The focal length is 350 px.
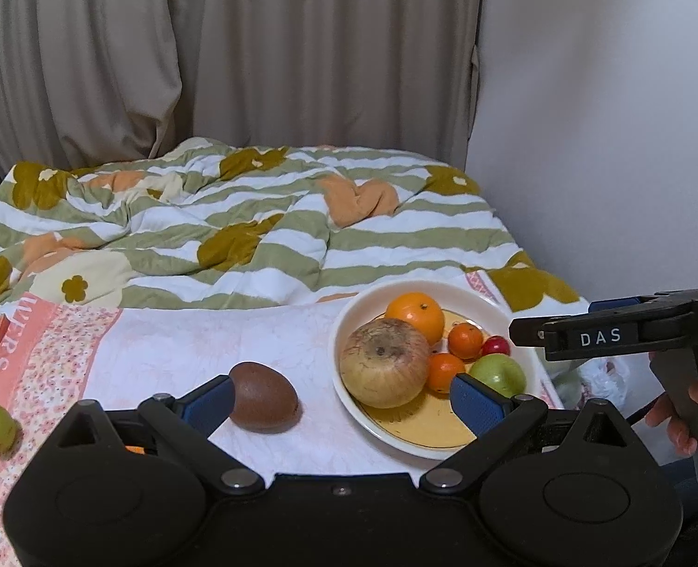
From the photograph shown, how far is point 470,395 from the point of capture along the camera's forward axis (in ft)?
0.403

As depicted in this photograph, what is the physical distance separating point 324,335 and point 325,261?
41.7 centimetres

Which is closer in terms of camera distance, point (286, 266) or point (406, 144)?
point (286, 266)

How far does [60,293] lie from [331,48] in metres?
1.155

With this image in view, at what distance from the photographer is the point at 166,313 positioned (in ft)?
1.239

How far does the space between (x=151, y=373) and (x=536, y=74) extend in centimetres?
116.6

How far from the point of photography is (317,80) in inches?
45.56

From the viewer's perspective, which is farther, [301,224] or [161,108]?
[161,108]

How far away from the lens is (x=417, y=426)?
0.273 m

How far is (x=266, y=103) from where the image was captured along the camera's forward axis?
120.6cm

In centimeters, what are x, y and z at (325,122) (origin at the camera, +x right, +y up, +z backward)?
(-8.9, 64.6, -128.2)

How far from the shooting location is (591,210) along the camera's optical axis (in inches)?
28.06

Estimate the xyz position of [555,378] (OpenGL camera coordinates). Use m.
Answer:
(0.369, -0.164, -0.523)

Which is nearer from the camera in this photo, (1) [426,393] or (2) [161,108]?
(1) [426,393]

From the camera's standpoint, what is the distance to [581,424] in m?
0.073

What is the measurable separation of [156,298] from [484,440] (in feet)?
2.236

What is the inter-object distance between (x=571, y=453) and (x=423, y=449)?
7.50 inches

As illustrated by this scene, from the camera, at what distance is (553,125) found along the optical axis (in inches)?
31.07

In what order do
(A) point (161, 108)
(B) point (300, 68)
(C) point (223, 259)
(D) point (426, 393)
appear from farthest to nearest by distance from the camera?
(B) point (300, 68) → (A) point (161, 108) → (C) point (223, 259) → (D) point (426, 393)

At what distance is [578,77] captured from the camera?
2.093 feet

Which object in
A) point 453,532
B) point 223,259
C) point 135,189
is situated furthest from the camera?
point 135,189

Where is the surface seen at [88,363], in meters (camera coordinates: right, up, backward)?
(-0.280, -0.083, -0.289)

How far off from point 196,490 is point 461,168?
4.838 ft
